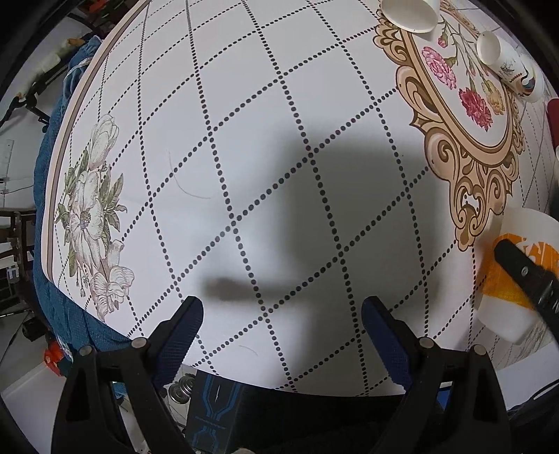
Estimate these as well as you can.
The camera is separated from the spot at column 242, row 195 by 0.192 m.
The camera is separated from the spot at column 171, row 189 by 0.195 m.
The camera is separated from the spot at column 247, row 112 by 0.183 m.
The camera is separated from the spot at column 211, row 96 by 0.182 m.
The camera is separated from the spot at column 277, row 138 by 0.185 m.
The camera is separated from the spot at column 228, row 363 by 0.212 m.
